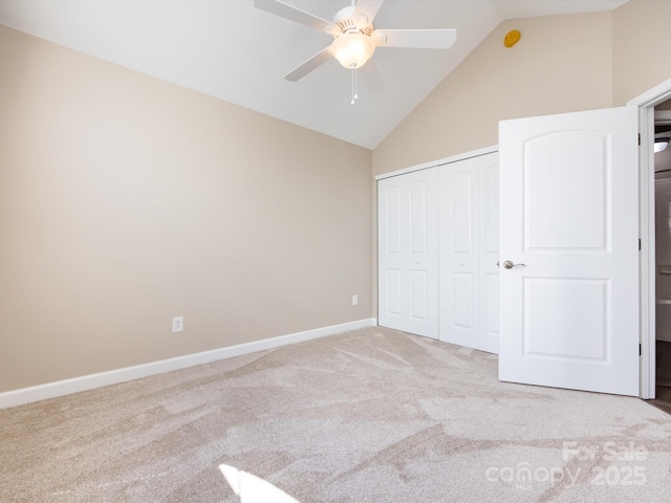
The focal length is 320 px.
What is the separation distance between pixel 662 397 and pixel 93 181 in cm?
423

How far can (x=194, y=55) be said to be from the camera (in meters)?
2.48

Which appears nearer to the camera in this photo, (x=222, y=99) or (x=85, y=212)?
(x=85, y=212)

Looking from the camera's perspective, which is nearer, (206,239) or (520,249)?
(520,249)

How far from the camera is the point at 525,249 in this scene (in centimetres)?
238

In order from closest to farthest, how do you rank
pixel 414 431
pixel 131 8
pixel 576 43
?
pixel 414 431 → pixel 131 8 → pixel 576 43

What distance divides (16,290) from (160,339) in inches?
37.6

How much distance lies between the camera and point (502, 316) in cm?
243

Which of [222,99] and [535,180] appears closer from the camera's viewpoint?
[535,180]

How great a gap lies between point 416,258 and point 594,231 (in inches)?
71.7

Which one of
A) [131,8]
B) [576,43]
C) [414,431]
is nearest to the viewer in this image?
[414,431]

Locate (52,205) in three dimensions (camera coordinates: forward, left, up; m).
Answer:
(2.15, 1.92, 0.31)

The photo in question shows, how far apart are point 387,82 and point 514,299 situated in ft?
8.06

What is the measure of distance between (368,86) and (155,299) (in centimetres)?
236

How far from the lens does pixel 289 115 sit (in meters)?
3.31

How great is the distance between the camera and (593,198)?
87.0 inches

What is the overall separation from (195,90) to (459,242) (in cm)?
293

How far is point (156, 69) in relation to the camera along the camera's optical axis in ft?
8.19

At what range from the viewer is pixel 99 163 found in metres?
2.31

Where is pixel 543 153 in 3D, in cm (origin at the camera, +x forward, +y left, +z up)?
(233, -153, 72)

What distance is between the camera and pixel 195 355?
9.02ft

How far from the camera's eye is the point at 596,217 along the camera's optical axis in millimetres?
2205

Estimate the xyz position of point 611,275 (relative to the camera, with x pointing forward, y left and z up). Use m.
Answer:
(2.17, -1.90, -0.16)
